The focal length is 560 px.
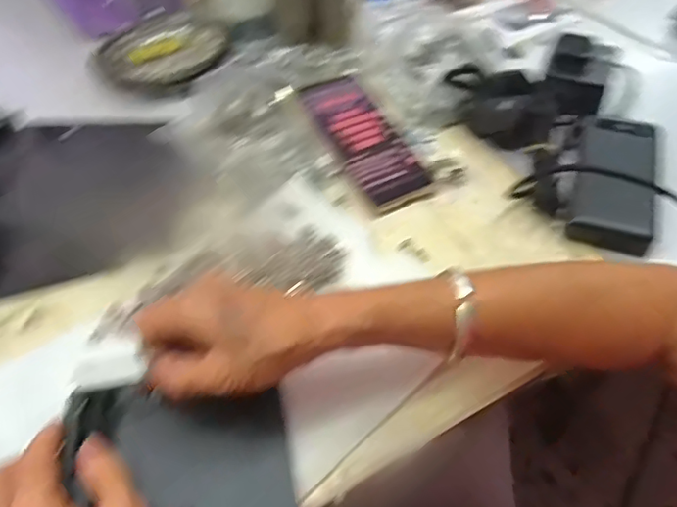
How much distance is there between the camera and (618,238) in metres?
0.45

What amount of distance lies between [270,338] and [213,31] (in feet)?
1.51

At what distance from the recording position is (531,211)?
1.577ft

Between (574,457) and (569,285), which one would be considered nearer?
(569,285)

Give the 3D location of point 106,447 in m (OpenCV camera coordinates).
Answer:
(-0.137, 0.115, 0.343)

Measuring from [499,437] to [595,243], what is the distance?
704 millimetres

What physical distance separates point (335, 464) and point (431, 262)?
0.573 ft

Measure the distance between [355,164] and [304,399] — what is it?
0.745 ft

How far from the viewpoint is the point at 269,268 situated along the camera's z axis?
1.459ft

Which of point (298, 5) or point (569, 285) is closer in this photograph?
point (569, 285)

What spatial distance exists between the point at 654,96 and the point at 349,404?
23.12 inches

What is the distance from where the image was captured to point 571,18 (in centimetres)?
69.3

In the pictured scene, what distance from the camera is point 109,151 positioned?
530 millimetres

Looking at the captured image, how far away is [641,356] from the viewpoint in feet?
1.06

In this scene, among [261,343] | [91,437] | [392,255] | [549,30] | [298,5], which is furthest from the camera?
[549,30]

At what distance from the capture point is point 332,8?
0.58 metres

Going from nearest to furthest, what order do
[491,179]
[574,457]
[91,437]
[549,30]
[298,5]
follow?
[91,437], [491,179], [298,5], [549,30], [574,457]

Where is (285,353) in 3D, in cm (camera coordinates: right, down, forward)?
(-2.9, 5.6, 31.5)

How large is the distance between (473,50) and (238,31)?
0.27 metres

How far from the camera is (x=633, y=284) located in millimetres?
334

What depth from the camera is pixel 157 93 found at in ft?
1.93

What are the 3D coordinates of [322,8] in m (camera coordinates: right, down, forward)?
(-0.017, -0.263, 0.582)

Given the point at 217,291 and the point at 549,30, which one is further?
the point at 549,30
